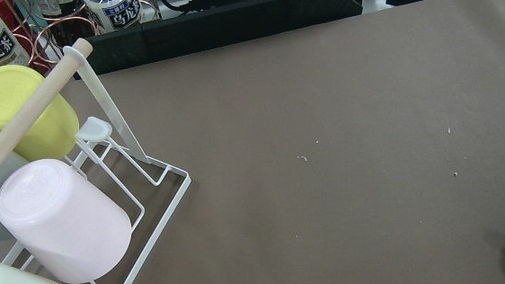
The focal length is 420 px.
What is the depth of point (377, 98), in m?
0.494
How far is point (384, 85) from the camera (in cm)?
50.1
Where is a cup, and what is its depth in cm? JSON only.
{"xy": [71, 226], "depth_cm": 29.0}
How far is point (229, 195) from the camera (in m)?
0.448
